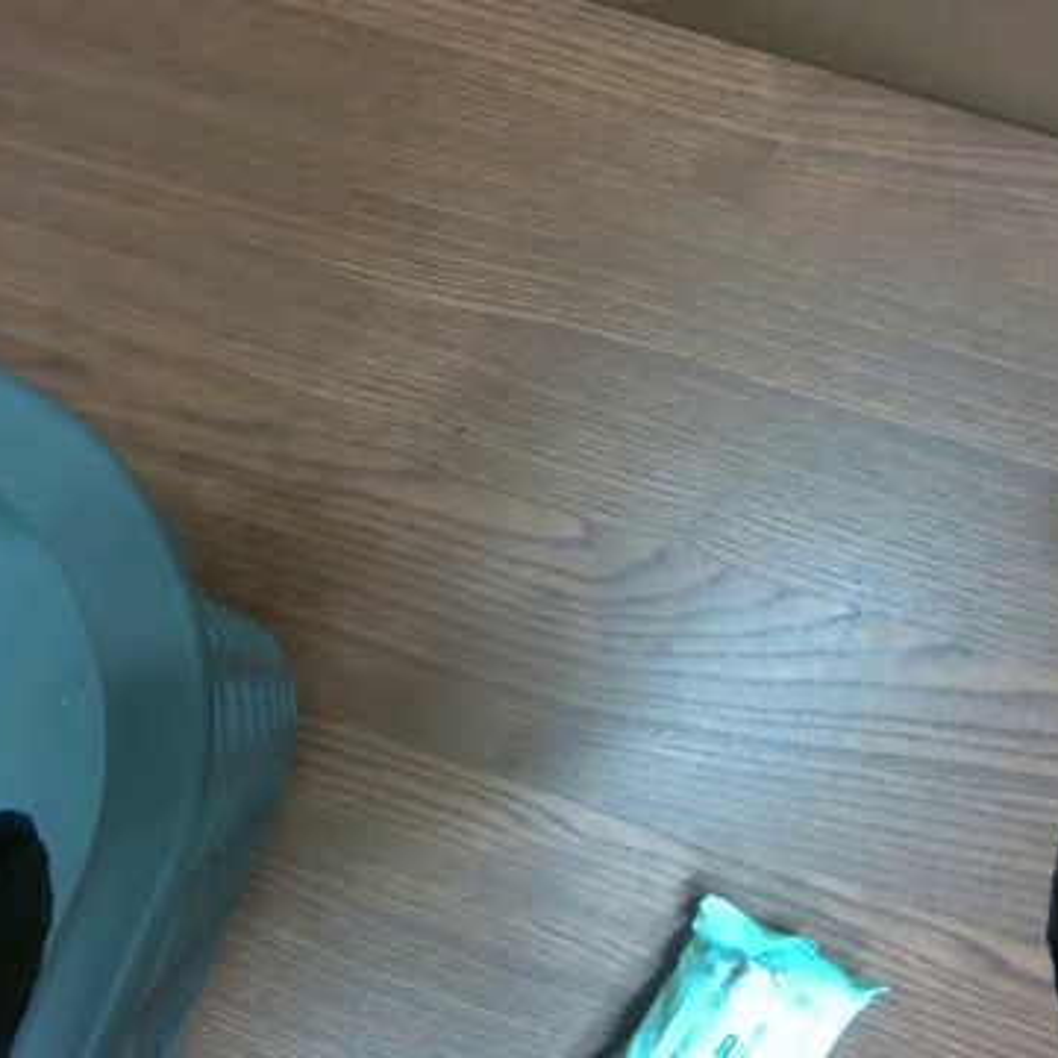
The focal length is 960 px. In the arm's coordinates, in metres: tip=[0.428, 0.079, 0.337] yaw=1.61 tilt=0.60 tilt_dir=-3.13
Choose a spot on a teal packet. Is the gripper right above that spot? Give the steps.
Teal packet: at (756, 1000)
Going straight down, the gripper lands at: (521, 717)
Gap right in the image ≈ 0.097 m
Gap up in the image ≈ -0.111 m
Image right, in the arm's axes = (cos(yaw), sin(yaw)) = (cos(1.61), sin(1.61)) = (-0.039, 0.999)
Image up, in the arm's axes = (-sin(yaw), cos(yaw)) = (-0.999, -0.039)
Move = gap right · image right + gap up · image up = 0.097 · (-0.039, 0.999) + (-0.111) · (-0.999, -0.039) = (0.107, 0.101) m
Target = tip + move = (0.428, 0.079) + (0.107, 0.101) = (0.535, 0.180) m
Distance to move = √(0.107² + 0.101²) = 0.147 m
Lined up (within 0.02 m)? 0.147 ≥ 0.02, so no
